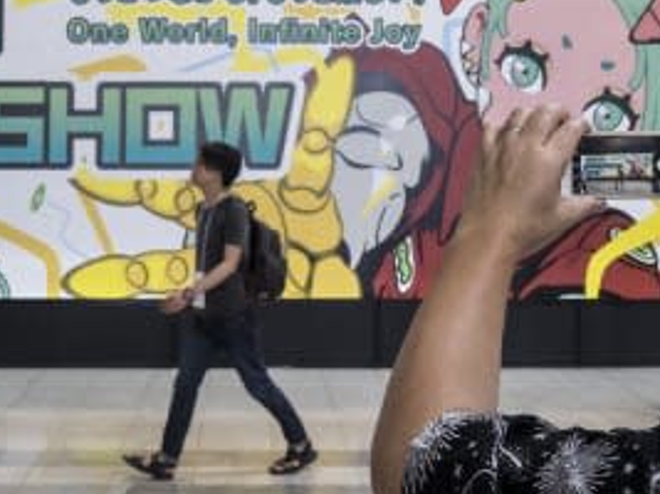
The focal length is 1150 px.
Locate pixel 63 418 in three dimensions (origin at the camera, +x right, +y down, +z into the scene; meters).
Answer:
(-1.82, 1.17, 7.81)

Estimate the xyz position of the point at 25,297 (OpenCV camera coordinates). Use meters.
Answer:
(-2.67, 0.45, 10.09)

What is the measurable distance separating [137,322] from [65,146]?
1.68m

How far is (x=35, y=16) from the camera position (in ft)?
33.6

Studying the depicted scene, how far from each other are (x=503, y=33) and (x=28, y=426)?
5.35 metres

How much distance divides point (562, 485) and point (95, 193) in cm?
971

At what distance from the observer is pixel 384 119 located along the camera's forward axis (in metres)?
10.2

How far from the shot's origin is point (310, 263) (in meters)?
10.1

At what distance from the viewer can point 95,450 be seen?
680cm

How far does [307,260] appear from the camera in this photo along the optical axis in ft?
33.1

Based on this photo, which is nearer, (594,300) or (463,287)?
(463,287)

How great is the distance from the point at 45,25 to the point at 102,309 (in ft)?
8.42

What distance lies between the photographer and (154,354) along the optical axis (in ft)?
33.0

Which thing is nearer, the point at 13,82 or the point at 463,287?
the point at 463,287

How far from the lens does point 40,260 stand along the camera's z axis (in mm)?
10128

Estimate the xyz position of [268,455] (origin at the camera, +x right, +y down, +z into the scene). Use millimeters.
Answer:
(-359, 1213, 6651)

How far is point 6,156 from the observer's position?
33.4 feet

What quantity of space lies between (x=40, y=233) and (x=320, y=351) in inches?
105

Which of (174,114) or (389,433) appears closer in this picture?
(389,433)

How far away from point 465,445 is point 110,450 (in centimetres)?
626

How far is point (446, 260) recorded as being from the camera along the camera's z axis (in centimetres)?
93
